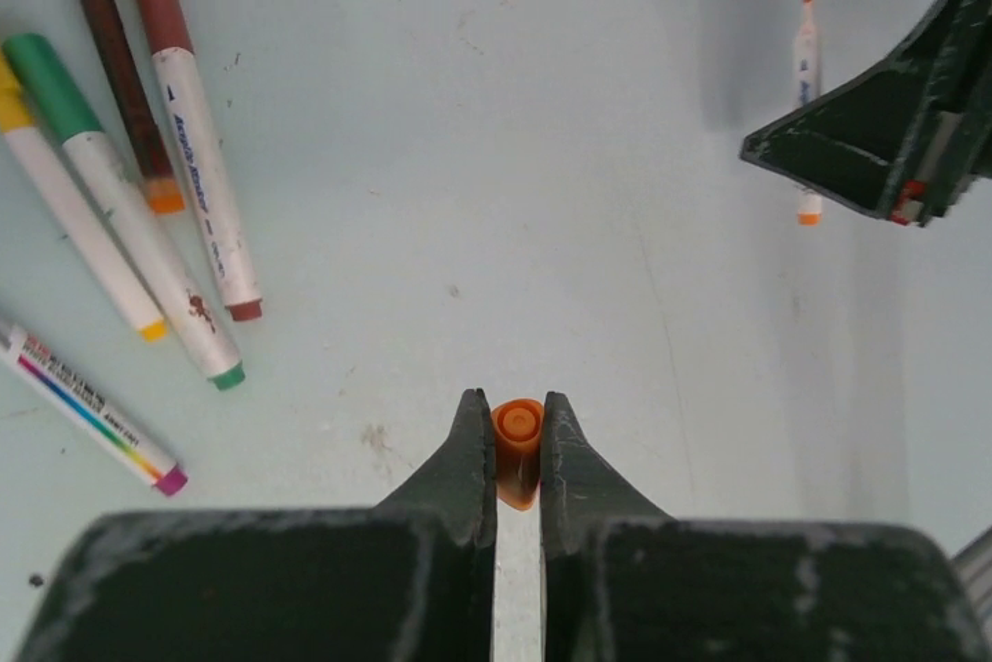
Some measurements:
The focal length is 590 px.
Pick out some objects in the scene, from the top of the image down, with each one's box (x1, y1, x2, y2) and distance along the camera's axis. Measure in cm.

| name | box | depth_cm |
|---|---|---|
| red marker | [138, 0, 262, 321] | 20.1 |
| brown marker | [81, 0, 185, 214] | 19.7 |
| green marker | [3, 34, 245, 390] | 17.6 |

